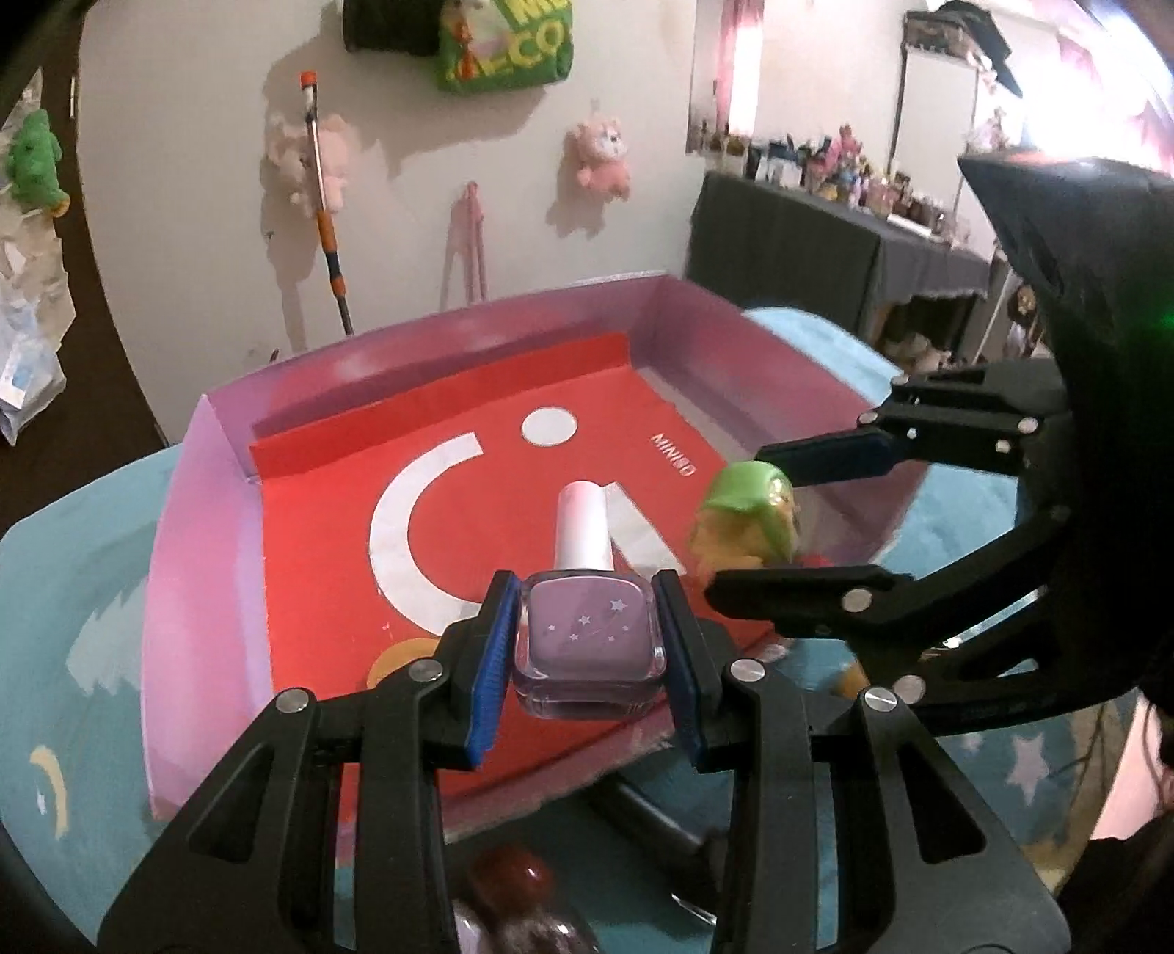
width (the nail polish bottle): 3 centimetres
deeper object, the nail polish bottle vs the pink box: the pink box
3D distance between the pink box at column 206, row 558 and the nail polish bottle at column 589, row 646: 17 centimetres
